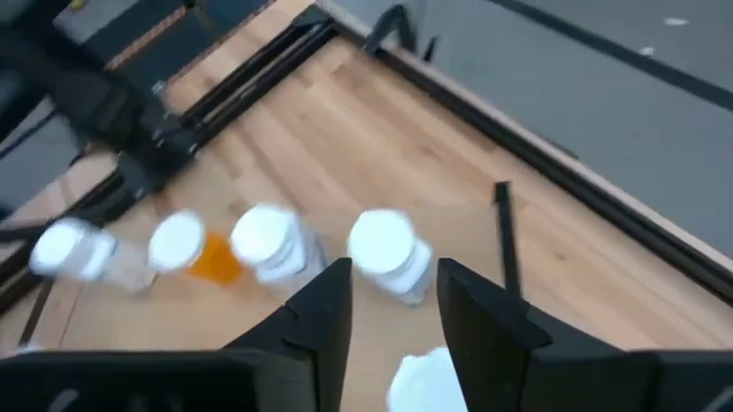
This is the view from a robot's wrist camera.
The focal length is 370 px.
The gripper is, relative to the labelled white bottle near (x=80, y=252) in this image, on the right.
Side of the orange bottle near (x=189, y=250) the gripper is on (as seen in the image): right
